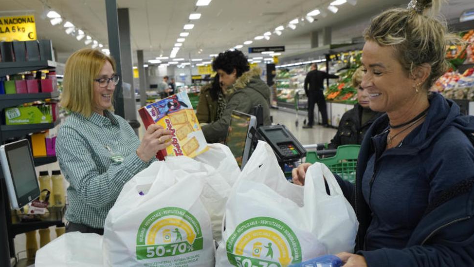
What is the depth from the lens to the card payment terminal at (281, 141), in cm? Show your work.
Edges: (268, 125), (296, 161)
True span across the line of sight ≈ 21.0 cm
Span in the image = √((296 − 268)² + (161 − 125)²) = 46 px
Focal length ≈ 430 px
Distance = focal length × true span ÷ span in the image = 430 × 21.0 ÷ 46 = 196.3 cm
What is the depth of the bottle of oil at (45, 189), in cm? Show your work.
Edges: (44, 170), (48, 207)
True span across the line of sight ≈ 30.7 cm
Span in the image = √((48 − 44)² + (207 − 170)²) = 37 px
Distance = focal length × true span ÷ span in the image = 430 × 30.7 ÷ 37 = 356.8 cm
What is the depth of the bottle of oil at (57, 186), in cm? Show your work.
Edges: (57, 170), (60, 206)
True span across the line of sight ≈ 30.8 cm
Span in the image = √((60 − 57)² + (206 − 170)²) = 36 px
Distance = focal length × true span ÷ span in the image = 430 × 30.8 ÷ 36 = 367.9 cm
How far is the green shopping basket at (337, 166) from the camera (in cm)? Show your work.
Edges: (305, 161), (357, 161)
True span across the line of sight ≈ 28.0 cm
Span in the image = 357 − 305 = 52 px
Distance = focal length × true span ÷ span in the image = 430 × 28.0 ÷ 52 = 231.5 cm
